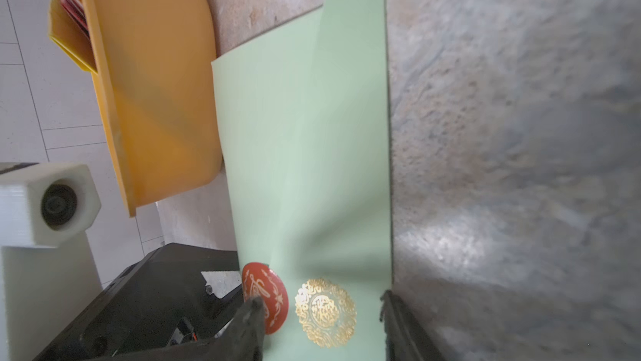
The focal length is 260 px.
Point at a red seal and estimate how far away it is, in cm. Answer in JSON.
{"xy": [261, 282], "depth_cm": 14.2}
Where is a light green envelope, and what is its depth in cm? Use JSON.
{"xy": [299, 84], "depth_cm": 10.8}
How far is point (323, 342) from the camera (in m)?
0.120
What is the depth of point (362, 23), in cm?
8.3
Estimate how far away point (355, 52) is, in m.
0.087
